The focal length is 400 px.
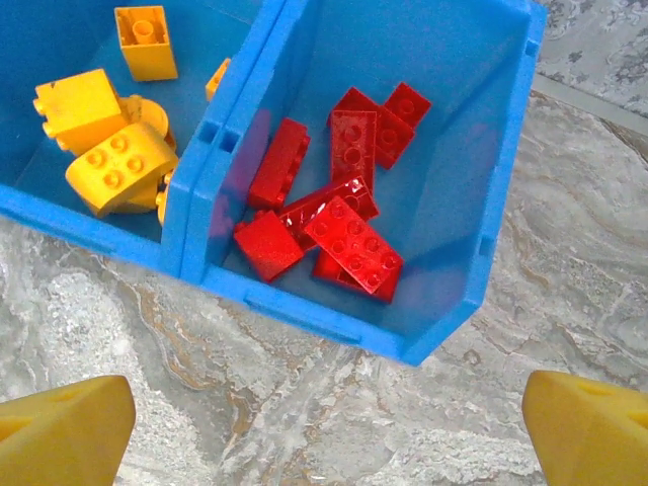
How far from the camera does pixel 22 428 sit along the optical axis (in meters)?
0.068

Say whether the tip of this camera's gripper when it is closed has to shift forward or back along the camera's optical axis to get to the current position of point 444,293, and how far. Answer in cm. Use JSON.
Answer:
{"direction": "forward", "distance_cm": 12.3}

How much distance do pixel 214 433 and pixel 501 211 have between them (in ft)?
0.749

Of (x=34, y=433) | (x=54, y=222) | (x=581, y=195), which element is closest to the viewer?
(x=34, y=433)

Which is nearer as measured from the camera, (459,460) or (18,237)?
(18,237)

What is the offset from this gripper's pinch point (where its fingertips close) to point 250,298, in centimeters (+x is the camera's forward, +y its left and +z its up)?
(14.1, 4.5, 0.3)

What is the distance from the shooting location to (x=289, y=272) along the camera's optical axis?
11.49 inches

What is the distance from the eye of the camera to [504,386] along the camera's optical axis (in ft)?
1.009

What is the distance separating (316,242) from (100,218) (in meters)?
0.154

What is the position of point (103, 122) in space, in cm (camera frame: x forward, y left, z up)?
(23.2, 13.1, 7.2)

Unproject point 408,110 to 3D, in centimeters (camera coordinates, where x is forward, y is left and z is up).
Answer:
(31.6, -6.7, 10.6)

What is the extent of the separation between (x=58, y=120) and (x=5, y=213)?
64 millimetres

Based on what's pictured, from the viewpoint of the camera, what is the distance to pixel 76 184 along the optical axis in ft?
0.781

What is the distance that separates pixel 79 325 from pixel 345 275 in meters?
0.182

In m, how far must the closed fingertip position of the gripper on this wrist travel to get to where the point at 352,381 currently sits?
0.205

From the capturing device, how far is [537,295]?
331 millimetres

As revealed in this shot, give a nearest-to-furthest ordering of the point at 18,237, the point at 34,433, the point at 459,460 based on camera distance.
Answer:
the point at 34,433 → the point at 18,237 → the point at 459,460

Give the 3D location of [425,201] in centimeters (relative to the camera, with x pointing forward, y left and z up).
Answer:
(30.5, -7.7, 3.2)

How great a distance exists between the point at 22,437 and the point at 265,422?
225 millimetres

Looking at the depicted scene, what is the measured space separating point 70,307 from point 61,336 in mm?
20

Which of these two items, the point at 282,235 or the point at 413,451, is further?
the point at 413,451

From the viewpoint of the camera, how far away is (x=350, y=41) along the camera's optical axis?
1.009 ft

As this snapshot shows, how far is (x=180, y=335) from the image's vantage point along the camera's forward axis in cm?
27.3

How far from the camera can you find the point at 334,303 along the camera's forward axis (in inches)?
11.54

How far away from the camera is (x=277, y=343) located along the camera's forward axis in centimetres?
28.3

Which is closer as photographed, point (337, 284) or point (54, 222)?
point (54, 222)

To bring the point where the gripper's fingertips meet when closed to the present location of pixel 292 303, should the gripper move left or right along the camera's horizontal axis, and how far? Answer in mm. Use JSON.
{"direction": "left", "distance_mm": 21}
